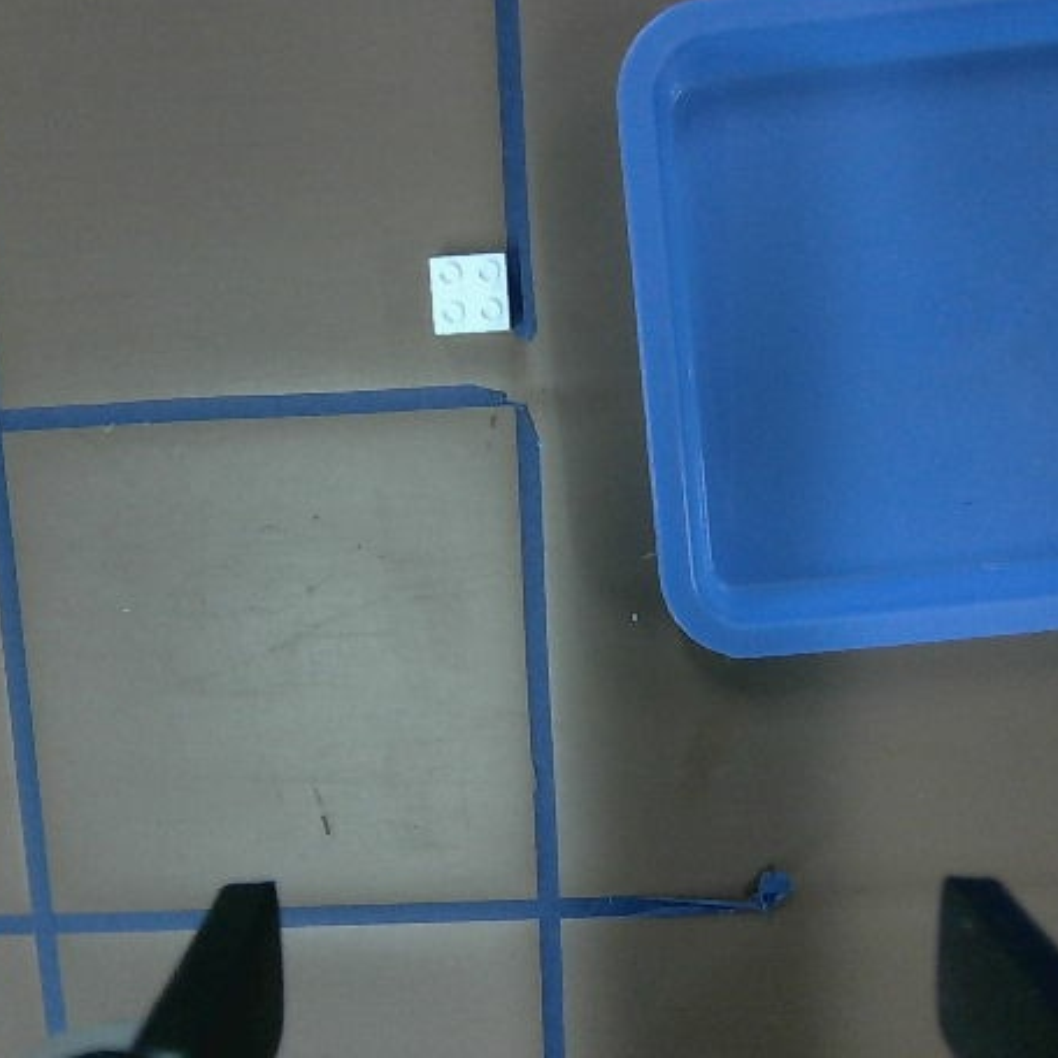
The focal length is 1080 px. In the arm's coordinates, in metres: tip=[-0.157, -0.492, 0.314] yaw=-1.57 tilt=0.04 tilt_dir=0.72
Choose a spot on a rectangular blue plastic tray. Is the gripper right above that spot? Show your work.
Rectangular blue plastic tray: at (952, 210)
Spot straight below the gripper: (582, 569)
Error right in the picture ≈ 0.159 m
Error up in the picture ≈ 0.151 m
Picture right, in the arm's axes = (cos(yaw), sin(yaw)) = (cos(-1.57), sin(-1.57)) = (0.001, -1.000)
Picture up, in the arm's axes = (-sin(yaw), cos(yaw)) = (1.000, 0.001)
Move = error right · picture right + error up · picture up = 0.159 · (0.001, -1.000) + 0.151 · (1.000, 0.001) = (0.151, -0.159) m
Goal = tip + move = (-0.157, -0.492) + (0.151, -0.159) = (-0.006, -0.651) m
Length of the move = √(0.151² + (-0.159)²) = 0.219 m
Lined up (within 0.02 m)? 0.219 ≥ 0.02, so no
